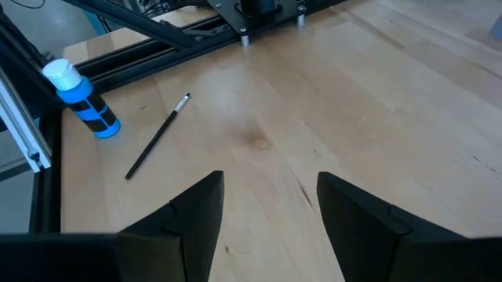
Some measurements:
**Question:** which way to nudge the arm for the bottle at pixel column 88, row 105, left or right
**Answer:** left

